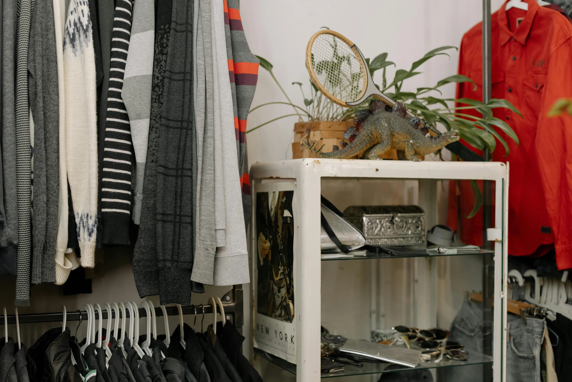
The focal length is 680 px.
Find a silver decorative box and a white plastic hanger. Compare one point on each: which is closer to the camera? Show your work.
Silver decorative box: at (389, 224), depth ≈ 198.1 cm
White plastic hanger: at (136, 331), depth ≈ 173.9 cm
Comparison: 173.9 < 198.1
Closer: white plastic hanger
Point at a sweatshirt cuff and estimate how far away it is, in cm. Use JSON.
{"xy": [174, 286], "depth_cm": 158.6}
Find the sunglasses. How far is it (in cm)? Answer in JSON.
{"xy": [422, 333], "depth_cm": 209.0}
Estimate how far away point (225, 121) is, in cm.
163.8
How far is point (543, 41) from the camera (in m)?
2.067
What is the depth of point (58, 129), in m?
1.575
